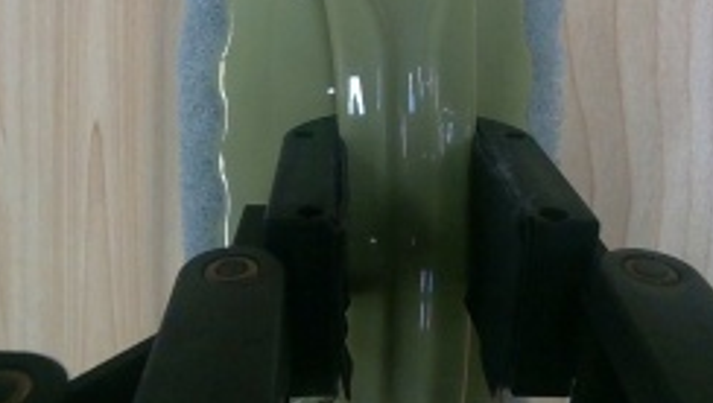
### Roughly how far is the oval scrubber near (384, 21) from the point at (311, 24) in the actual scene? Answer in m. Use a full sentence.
The actual distance between the oval scrubber near (384, 21) and the point at (311, 24) is close to 0.016 meters.

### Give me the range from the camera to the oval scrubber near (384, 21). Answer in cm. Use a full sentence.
From where the picture was taken, the oval scrubber near (384, 21) is about 9.7 centimeters away.

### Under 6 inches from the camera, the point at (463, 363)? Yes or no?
Yes.

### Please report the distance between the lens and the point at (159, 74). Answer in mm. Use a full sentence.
The estimated depth of the point at (159, 74) from the camera is 213 millimeters.

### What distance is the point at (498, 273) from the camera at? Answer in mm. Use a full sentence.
From where the picture was taken, the point at (498, 273) is about 86 millimeters away.

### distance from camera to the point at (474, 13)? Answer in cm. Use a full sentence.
From the viewpoint of this photo, the point at (474, 13) is 10.3 centimeters away.

